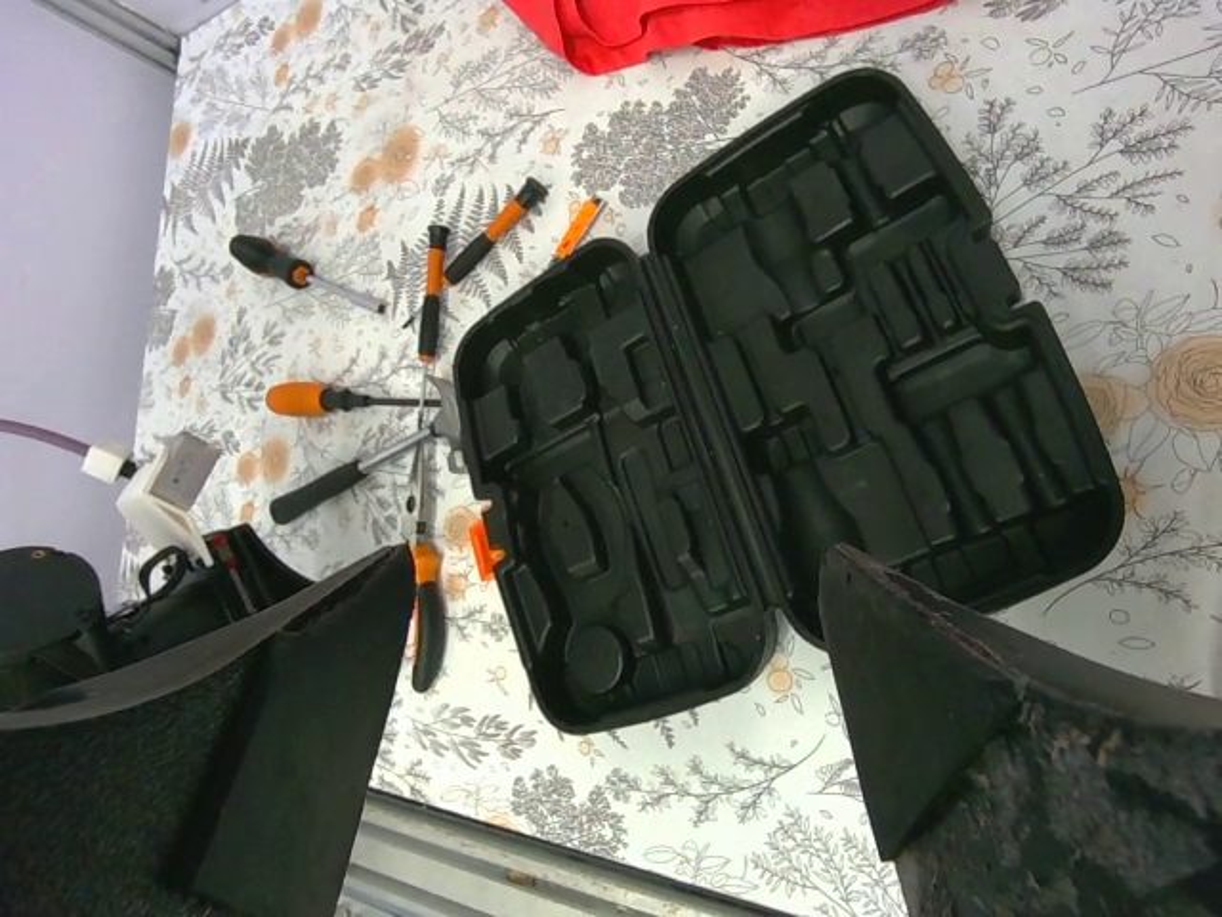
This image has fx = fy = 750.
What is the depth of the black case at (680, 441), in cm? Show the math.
Real size ≈ 29.1 cm
Edge pixels: (486, 522), (1019, 301)
Apparent size = √((1019 − 486)² + (522 − 301)²) = 577 px
Depth = focal length × real size / apparent size = 750 × 29.1 / 577 = 37.8 cm
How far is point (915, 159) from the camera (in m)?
0.334
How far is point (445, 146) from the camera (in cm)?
54.5
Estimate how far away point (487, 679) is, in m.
0.466
